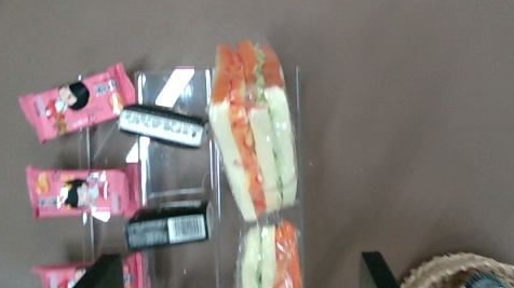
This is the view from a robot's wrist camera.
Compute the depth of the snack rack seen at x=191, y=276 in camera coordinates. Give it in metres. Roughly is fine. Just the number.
0.51
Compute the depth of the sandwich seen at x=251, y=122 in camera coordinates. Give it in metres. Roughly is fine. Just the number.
0.27
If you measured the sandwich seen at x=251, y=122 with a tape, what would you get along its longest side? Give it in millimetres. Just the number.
140
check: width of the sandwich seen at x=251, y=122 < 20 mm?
no
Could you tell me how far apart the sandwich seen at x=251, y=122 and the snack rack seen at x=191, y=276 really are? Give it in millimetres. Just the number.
324
